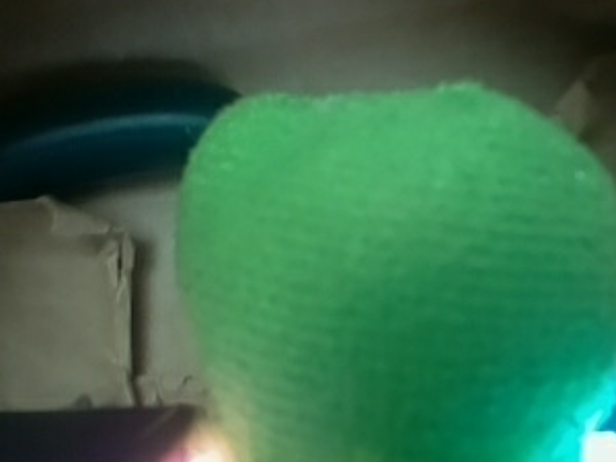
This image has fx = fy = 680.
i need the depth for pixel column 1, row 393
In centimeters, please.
16.8
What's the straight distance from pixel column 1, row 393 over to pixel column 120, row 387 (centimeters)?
2.9
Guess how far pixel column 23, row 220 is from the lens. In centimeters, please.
16.8
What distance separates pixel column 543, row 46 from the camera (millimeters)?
176
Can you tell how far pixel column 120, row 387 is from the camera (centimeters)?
16.7
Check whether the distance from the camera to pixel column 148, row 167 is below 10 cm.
no
